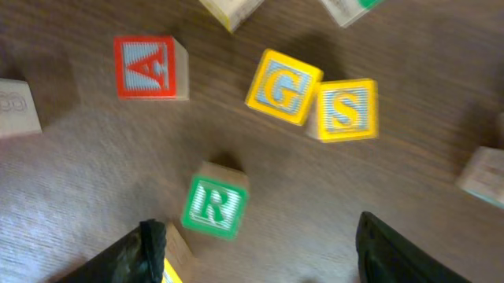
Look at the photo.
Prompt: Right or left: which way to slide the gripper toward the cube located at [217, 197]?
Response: left

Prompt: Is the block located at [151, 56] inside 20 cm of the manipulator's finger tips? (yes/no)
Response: Yes

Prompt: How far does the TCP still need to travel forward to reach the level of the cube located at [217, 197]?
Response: Close to 4.0 cm.

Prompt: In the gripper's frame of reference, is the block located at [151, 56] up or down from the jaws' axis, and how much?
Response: It's 5.5 cm up.

